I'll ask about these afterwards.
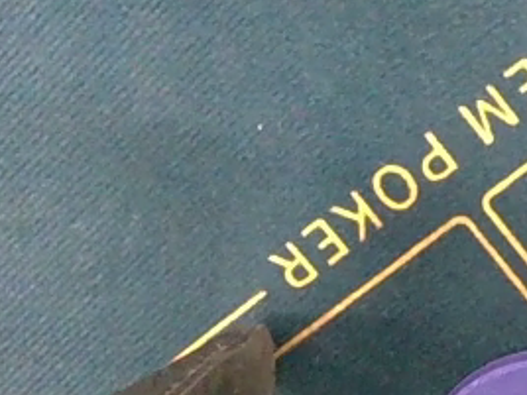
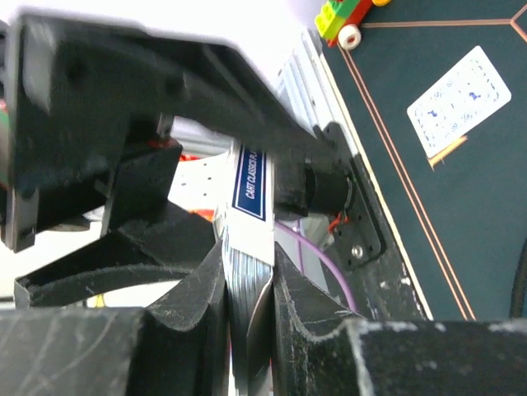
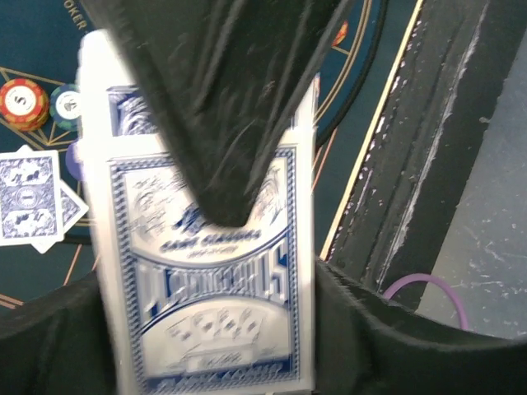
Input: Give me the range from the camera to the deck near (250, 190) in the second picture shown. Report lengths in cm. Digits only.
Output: 12.5
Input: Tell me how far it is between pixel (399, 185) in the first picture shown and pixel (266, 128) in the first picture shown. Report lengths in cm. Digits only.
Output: 2.4
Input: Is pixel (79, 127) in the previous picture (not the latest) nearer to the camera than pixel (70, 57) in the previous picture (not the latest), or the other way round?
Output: pixel (70, 57) in the previous picture (not the latest)
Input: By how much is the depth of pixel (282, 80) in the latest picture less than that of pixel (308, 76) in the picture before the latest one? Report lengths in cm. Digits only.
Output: 49.6
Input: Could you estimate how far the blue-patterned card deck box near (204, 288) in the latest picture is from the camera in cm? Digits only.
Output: 9.1
